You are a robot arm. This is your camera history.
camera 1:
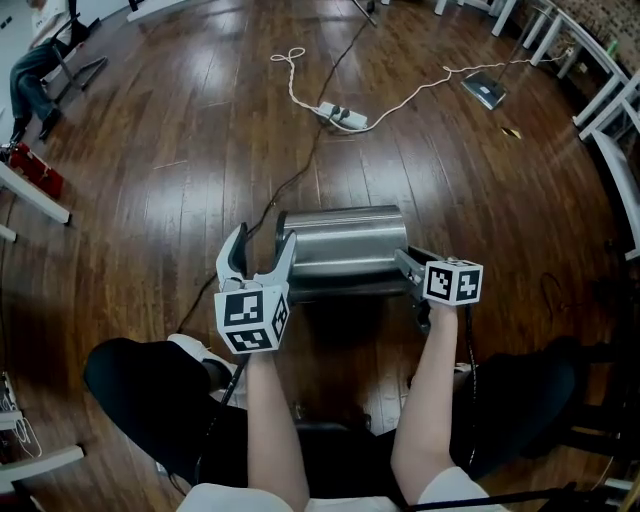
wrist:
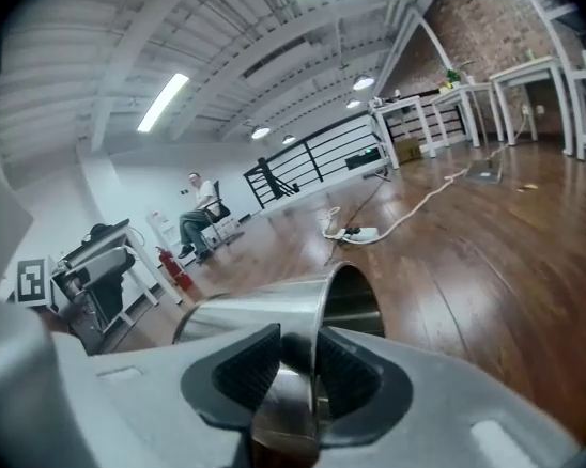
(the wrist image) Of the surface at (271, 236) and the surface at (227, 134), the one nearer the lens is the surface at (271, 236).
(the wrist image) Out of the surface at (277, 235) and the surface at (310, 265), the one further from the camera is the surface at (277, 235).
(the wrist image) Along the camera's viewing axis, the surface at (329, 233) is 91 cm out.
